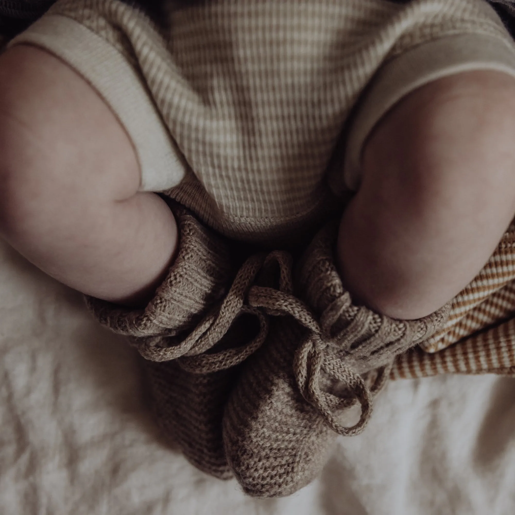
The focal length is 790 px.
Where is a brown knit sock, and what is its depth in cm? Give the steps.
Position in the image: (310, 375)
Edge pixels: (250, 492), (336, 225)
Size in pixels = √((336 - 250)² + (492 - 225)²) = 281 px
Actual size ≈ 10.5 cm
Distance from the camera = focal length · actual size / size in pixels = 790 · 10.5 / 281 = 29.5 cm
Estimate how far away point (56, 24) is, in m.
0.265
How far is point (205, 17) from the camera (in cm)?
26.2
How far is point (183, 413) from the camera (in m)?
0.328
